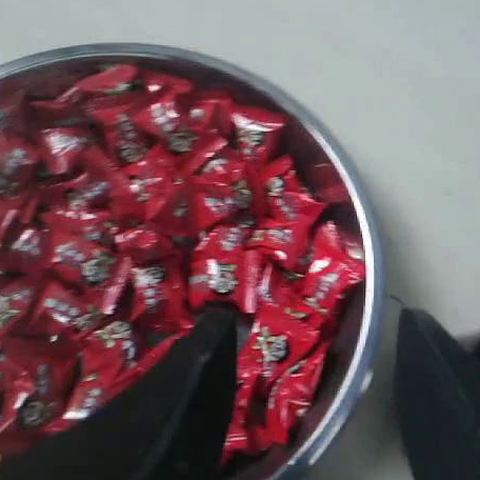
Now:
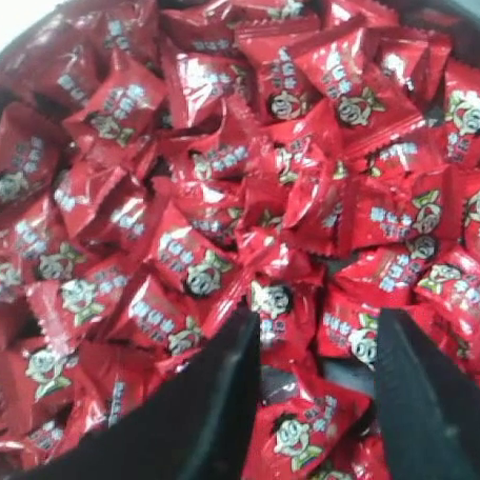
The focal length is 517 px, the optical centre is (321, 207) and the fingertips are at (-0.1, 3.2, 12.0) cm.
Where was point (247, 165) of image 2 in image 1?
[112, 192]
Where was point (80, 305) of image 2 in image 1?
out of view
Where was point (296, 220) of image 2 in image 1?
[155, 213]
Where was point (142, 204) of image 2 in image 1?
[35, 233]
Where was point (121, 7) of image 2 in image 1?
out of view
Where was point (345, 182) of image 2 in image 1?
[183, 184]
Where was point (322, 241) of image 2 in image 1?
[176, 227]
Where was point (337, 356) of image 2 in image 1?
[204, 300]
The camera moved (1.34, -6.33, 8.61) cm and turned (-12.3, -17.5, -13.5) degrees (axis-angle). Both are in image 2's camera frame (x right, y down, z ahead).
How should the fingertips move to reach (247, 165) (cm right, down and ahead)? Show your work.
Same point in image 1: (112, 192)
Lens distortion: small
With the camera's turn undone = (112, 192) rotated by (12.3, 17.5, 13.5) degrees = (297, 54)
Disparity in y = 54 − 165 = -111 px
Pixels from centre = 54 − 207 = -153 px
Depth = (focal length × move down − pixels from centre × move ahead) ÷ disparity = (517 × (-6.33) − (-153) × 8.61) ÷ (-111) = (-3272.61 − (-1317.33)) ÷ (-111) = -1955.28 ÷ (-111) = 17.6 cm
Right of the camera = (x − centre x) × depth ÷ focal length = (247 − 321) × 17.6 ÷ 517 = -2.5 cm
Down from the camera = (y − centre y) × depth ÷ focal length = (165 − 207) × 17.6 ÷ 517 = -1.4 cm
Offset = (right, down, depth) − fingertips = (-2.5, -1.4, 17.6) − (-0.1, 3.2, 12.0) = (-2.4, -4.6, 5.6) cm
Is that point where the fingertips would close? no
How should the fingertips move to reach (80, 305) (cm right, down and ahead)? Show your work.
Same point in image 1: out of view, so can't triangulate
Depth ≈ 17.0 cm
Right of the camera = (x − centre x) × depth ÷ focal length = (80 − 321) × 17.0 ÷ 517 = -7.9 cm
Down from the camera = (y − centre y) × depth ÷ focal length = (305 − 207) × 17.0 ÷ 517 = 3.2 cm
Offset = (right, down, depth) − fingertips = (-7.9, 3.2, 17.0) − (-0.1, 3.2, 12.0) = (-7.8, 0.0, 5.0) cm
Is that point where the fingertips would close? no
